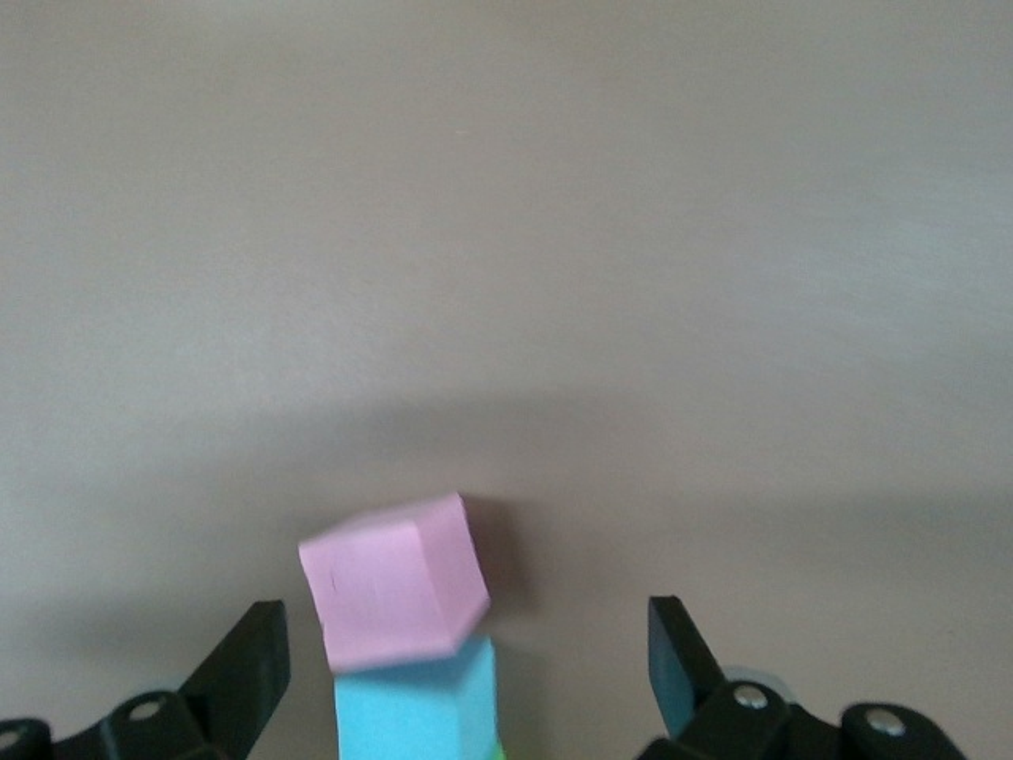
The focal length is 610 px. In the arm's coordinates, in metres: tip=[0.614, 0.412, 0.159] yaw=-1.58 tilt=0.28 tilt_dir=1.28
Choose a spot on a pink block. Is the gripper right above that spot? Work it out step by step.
Pink block: pixel (393, 581)
Spot straight below the gripper: (567, 485)
Offset right in the picture ≈ -0.067 m
Offset up in the picture ≈ -0.032 m
Picture right, in the arm's axes = (cos(yaw), sin(yaw)) = (cos(-1.58), sin(-1.58)) = (-0.009, -1.000)
Picture up, in the arm's axes = (-sin(yaw), cos(yaw)) = (1.000, -0.009)
Move = offset right * picture right + offset up * picture up = -0.067 * (-0.009, -1.000) + (-0.032) * (1.000, -0.009) = (-0.031, 0.067) m
Target = tip + move = (0.614, 0.412) + (-0.031, 0.067) = (0.583, 0.479) m
Length of the move = sqrt((-0.031)^2 + 0.067^2) = 0.074 m
Lined up (within 0.02 m)? 0.074 >= 0.02, so no
